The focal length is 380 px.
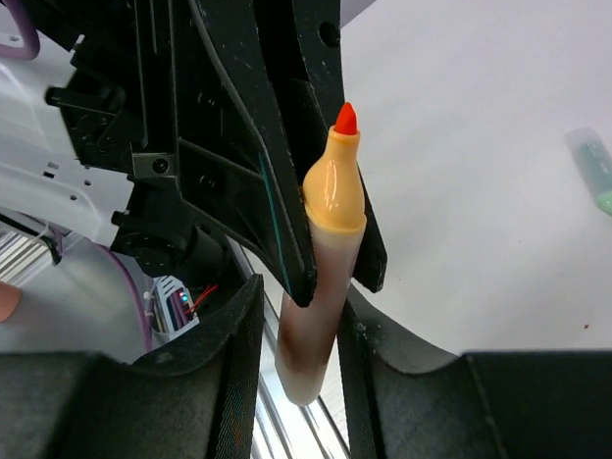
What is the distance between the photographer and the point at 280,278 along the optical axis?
102 millimetres

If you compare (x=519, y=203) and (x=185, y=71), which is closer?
(x=185, y=71)

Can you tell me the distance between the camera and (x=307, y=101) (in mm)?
115

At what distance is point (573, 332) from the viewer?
0.937ft

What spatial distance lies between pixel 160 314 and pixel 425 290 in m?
0.328

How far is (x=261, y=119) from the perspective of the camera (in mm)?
102

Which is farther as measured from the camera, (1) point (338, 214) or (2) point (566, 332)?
(2) point (566, 332)

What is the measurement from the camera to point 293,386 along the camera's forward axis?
0.419 feet

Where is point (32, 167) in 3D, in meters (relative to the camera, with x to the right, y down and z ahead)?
(-0.229, -0.052, 0.317)

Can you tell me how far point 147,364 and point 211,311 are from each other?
38.3 centimetres

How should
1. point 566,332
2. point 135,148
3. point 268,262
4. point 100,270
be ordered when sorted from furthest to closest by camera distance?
point 100,270 → point 566,332 → point 135,148 → point 268,262

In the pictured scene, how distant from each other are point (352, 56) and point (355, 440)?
0.579 m

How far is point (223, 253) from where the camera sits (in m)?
0.457

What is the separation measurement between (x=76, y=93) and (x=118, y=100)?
2.8 cm

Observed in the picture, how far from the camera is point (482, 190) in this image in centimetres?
37.6

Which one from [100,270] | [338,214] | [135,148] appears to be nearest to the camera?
[338,214]

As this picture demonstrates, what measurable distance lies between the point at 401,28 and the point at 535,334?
1.502 feet

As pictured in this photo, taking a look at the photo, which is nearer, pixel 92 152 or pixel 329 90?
pixel 329 90

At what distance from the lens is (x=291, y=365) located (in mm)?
123

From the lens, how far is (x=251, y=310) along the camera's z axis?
10.9 centimetres

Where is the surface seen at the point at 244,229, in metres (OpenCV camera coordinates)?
(-0.019, 0.000, 0.120)

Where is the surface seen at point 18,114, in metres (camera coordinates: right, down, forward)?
(-0.180, -0.072, 0.235)

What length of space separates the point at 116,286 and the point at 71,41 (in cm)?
41.7
